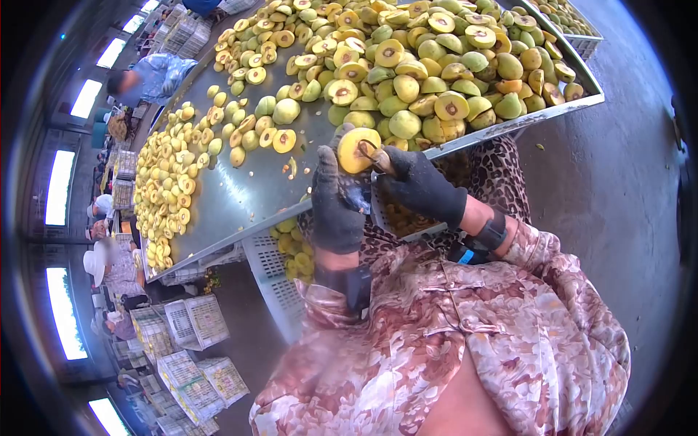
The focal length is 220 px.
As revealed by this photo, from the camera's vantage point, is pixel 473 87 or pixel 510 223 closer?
pixel 510 223

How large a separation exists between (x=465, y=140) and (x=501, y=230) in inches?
8.03

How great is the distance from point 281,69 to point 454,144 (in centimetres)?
56.2

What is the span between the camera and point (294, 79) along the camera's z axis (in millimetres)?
558

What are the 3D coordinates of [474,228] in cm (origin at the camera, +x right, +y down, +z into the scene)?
(15.4, 1.7, 25.7)

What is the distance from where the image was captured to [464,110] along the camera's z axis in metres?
0.33

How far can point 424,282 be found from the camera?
253mm

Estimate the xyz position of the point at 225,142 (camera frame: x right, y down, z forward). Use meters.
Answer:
(-0.439, -0.248, 0.643)

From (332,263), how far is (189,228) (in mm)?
764

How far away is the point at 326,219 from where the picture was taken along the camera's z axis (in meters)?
0.29

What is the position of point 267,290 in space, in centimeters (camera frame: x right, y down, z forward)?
(-32.3, 28.0, 75.5)

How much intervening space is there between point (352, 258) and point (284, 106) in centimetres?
42.9

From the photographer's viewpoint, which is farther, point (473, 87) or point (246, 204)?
point (246, 204)

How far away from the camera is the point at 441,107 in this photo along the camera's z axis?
0.35 meters

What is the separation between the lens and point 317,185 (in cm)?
28.8

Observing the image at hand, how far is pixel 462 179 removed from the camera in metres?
0.64

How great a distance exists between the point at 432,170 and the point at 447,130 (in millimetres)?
169

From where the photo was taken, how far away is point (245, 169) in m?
0.62

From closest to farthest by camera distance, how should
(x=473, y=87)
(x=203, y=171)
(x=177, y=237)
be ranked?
(x=473, y=87) < (x=203, y=171) < (x=177, y=237)

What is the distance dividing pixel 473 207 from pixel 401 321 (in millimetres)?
164

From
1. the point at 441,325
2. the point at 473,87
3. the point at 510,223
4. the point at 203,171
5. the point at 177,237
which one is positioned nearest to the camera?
the point at 441,325

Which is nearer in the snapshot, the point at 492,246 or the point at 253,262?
the point at 492,246

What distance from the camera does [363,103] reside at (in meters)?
0.43
